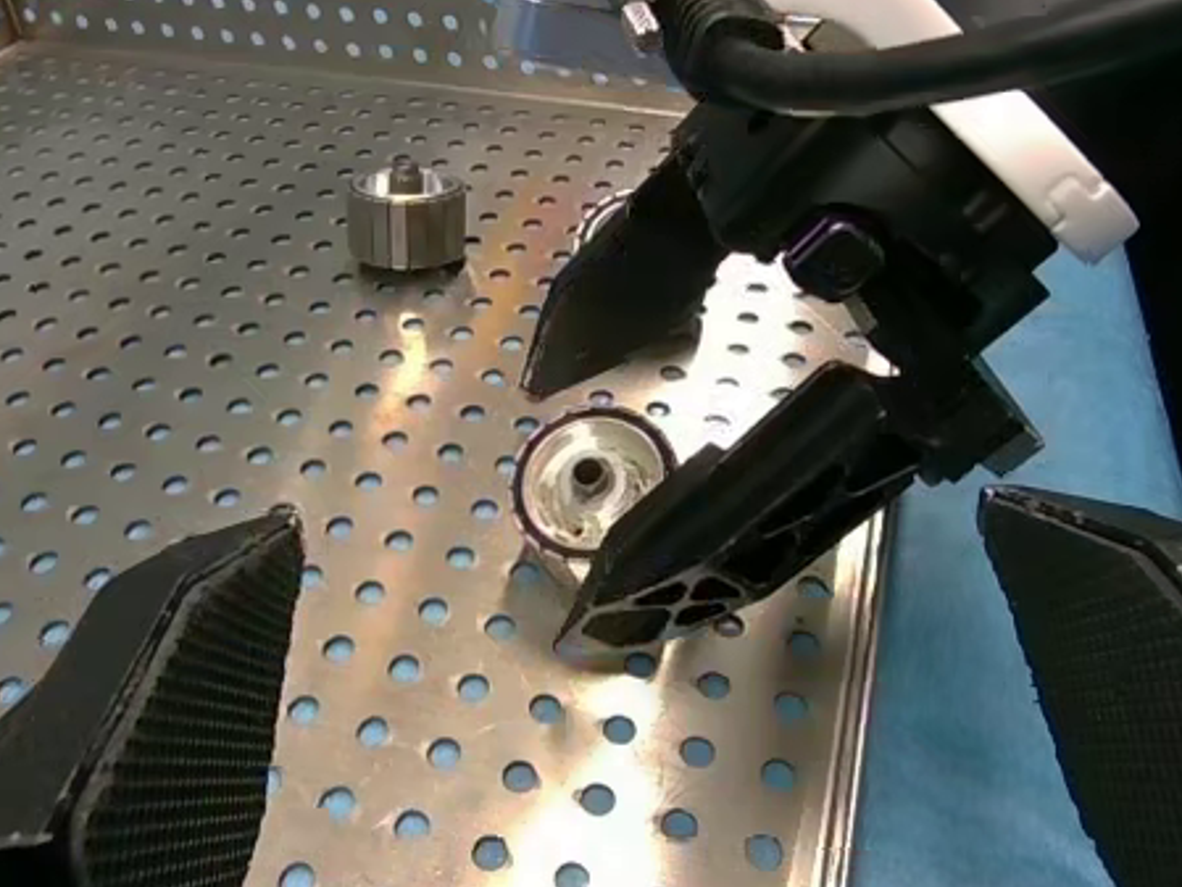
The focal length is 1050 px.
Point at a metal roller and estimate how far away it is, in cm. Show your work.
Pixel: (401, 203)
Endpoints: (348, 213), (464, 213)
Size in pixels = 464 − 348 = 116 px
True size ≈ 3.3 cm
Depth = focal length × true size / size in pixels = 1050 × 3.3 / 116 = 29.9 cm
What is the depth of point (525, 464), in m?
0.222
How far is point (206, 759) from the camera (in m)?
0.078
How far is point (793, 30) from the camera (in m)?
0.145
